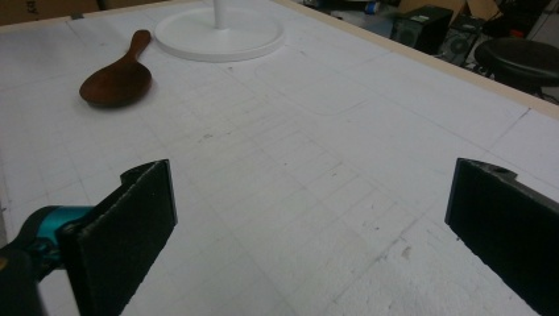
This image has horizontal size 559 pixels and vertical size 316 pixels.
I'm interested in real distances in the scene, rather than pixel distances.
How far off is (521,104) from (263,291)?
38.2cm

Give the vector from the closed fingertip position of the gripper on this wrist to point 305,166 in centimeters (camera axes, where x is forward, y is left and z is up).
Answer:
(14.3, -1.4, -0.2)

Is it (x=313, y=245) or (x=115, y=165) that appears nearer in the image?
(x=313, y=245)

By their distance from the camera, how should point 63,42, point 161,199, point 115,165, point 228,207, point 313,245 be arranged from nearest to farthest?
point 161,199 < point 313,245 < point 228,207 < point 115,165 < point 63,42

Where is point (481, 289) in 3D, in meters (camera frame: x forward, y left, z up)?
(0.182, -0.130, -0.084)

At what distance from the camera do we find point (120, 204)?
2.57 inches

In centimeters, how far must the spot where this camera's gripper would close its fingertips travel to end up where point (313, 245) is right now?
10.4

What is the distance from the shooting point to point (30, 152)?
0.256 meters

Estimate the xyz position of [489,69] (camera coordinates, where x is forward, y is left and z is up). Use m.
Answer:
(0.984, -0.729, 0.307)

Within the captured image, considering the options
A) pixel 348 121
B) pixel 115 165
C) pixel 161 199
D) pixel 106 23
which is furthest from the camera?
pixel 106 23

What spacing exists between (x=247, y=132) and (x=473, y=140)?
0.767 ft

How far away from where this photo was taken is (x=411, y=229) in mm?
212

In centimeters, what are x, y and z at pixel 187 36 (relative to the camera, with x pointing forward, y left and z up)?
(43.6, 14.0, 18.6)

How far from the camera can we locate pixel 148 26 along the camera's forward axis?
0.482 m

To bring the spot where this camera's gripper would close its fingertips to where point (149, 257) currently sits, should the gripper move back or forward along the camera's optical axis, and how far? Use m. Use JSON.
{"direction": "back", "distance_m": 0.035}

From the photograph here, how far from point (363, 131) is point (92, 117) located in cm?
28.1

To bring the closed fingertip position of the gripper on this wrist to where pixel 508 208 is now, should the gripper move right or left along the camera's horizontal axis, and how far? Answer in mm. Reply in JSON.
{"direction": "right", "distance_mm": 51}

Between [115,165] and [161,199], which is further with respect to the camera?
[115,165]

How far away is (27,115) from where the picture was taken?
295 mm

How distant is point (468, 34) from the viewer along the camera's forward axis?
1.462 metres

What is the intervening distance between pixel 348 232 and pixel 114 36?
18.31 inches

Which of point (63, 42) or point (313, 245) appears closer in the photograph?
point (313, 245)

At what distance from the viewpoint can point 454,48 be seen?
1.534 m

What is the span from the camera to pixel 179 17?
1.620ft

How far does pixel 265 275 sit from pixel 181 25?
436 millimetres

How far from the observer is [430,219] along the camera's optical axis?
22.0cm

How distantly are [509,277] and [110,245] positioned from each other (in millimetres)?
99
